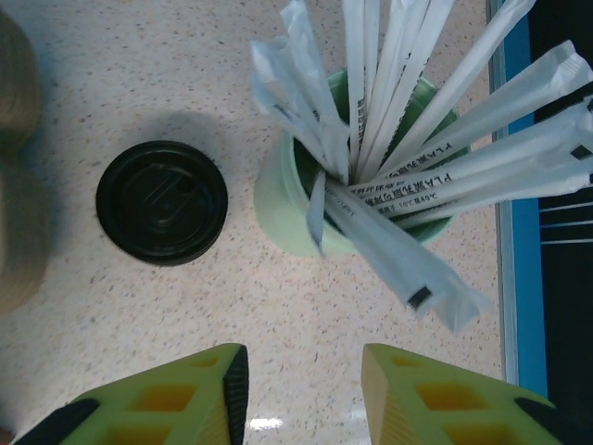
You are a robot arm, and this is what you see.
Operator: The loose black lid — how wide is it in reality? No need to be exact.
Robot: 4 inches
